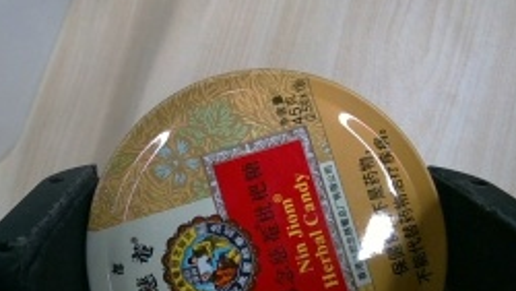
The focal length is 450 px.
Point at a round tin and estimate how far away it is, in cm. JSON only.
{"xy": [267, 234], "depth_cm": 7.9}
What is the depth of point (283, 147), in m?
0.080
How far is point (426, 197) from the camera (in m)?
0.081
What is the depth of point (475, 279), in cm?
8.1
